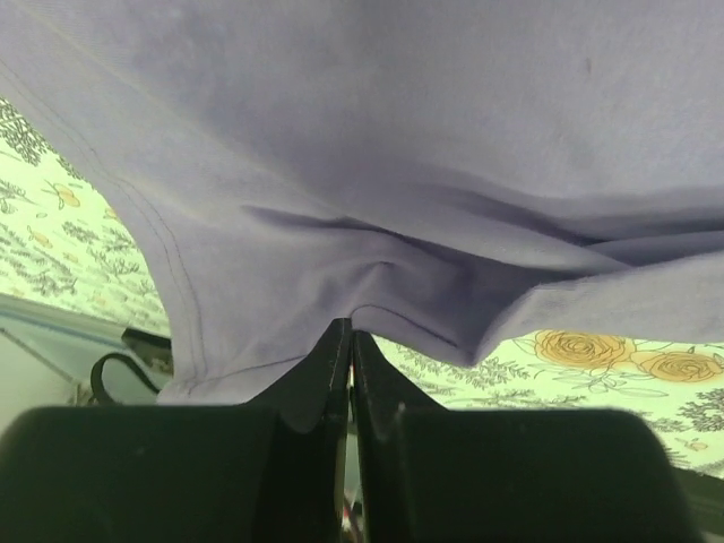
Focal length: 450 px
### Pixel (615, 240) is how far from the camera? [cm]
13.7 centimeters

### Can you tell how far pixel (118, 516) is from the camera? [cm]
2.9 centimeters

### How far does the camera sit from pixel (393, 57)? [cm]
11.4 centimeters

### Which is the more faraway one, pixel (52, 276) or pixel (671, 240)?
pixel (52, 276)

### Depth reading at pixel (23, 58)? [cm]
15.2 centimeters

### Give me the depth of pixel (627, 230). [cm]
13.3 centimeters

